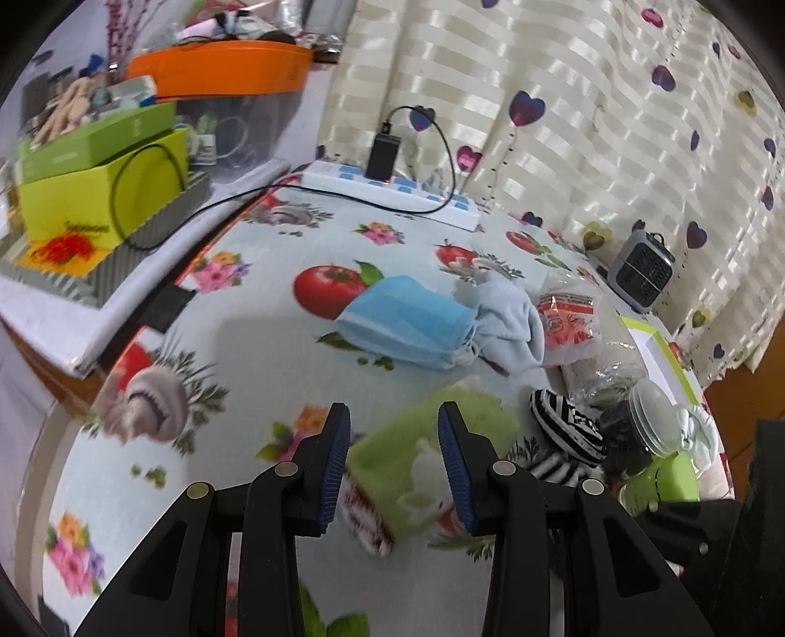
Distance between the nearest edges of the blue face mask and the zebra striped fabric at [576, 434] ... 5.3 cm
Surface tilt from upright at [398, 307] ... 65°
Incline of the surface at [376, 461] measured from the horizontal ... 6°
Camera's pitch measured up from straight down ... 48°
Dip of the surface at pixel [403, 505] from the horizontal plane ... 17°
